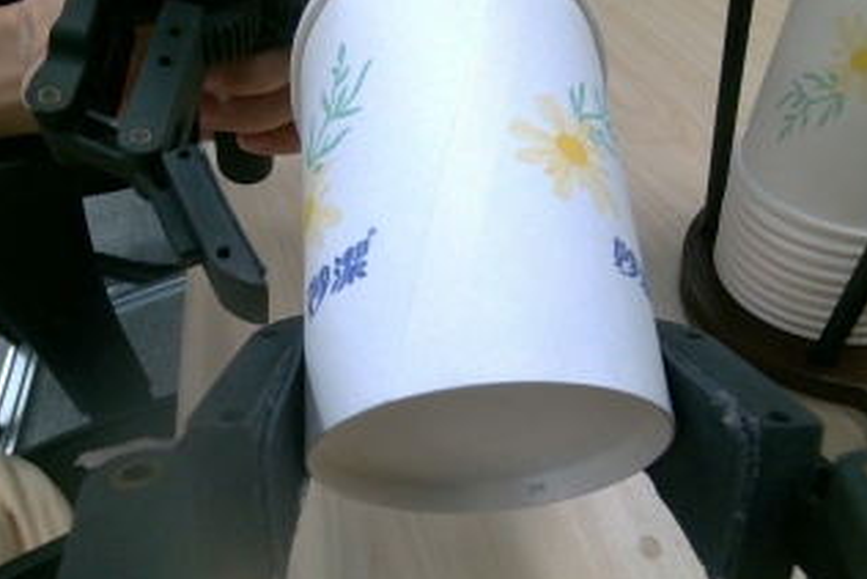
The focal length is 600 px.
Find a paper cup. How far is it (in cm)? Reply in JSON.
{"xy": [489, 404], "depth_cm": 6.4}
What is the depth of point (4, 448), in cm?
115.6
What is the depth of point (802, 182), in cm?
15.8
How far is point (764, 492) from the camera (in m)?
0.067
